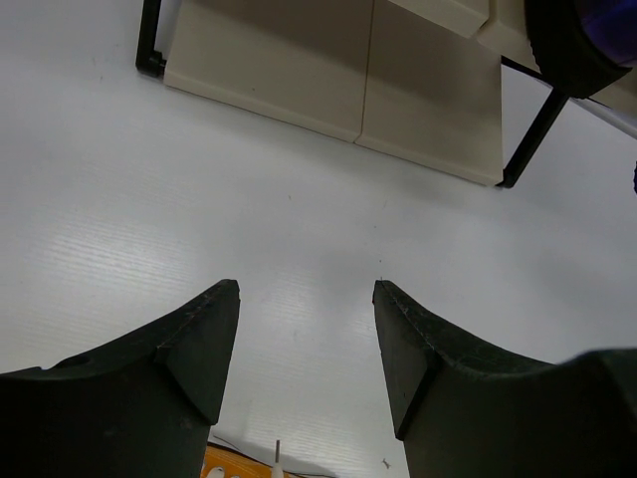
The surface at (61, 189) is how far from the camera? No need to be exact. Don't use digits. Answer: thirty-six centimetres
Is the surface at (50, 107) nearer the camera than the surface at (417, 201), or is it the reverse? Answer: the surface at (50, 107)
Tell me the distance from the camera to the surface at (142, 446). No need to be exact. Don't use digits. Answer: seven centimetres
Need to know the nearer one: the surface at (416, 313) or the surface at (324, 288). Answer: the surface at (416, 313)
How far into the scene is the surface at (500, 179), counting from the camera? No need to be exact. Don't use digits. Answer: fifty-five centimetres
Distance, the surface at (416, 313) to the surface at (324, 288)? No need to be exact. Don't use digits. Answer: thirty-four centimetres
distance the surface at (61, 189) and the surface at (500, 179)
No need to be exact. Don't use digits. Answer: fifty-three centimetres
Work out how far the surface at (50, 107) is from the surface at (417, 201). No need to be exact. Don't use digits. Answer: forty-two centimetres
